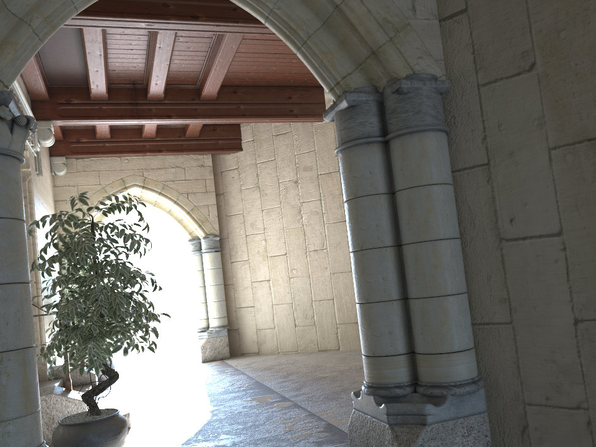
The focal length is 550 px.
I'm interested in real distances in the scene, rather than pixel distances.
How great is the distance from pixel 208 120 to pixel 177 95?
1.42 ft

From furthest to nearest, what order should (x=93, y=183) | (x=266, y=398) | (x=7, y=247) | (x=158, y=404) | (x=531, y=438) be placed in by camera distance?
(x=93, y=183), (x=158, y=404), (x=266, y=398), (x=531, y=438), (x=7, y=247)

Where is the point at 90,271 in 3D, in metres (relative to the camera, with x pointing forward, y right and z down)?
(3.06, -1.16, 0.27)

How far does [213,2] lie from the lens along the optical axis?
4179 millimetres

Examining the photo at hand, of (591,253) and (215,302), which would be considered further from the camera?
(215,302)

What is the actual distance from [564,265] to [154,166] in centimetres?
646

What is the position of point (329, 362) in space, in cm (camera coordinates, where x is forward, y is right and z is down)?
(625, 37, 160)

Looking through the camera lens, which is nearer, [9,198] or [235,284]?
[9,198]

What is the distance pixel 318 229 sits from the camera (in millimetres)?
7429

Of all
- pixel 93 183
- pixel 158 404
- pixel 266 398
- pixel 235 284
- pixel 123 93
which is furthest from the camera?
pixel 235 284

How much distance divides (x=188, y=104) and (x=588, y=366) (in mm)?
5244

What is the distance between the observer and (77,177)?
24.3ft

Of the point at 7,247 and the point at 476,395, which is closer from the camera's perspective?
the point at 7,247

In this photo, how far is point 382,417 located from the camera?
2.25m

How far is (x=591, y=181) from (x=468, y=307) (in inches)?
26.9

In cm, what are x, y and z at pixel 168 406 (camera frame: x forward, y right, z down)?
(477, -114, 161)

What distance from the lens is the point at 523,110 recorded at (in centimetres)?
225

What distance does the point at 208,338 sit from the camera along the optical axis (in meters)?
7.60

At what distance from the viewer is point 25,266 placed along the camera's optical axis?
2004mm

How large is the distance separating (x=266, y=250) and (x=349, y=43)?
5.52 metres

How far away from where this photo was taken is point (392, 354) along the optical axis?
231 centimetres

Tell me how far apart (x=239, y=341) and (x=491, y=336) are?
5952mm

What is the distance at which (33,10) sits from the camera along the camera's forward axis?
2076 millimetres
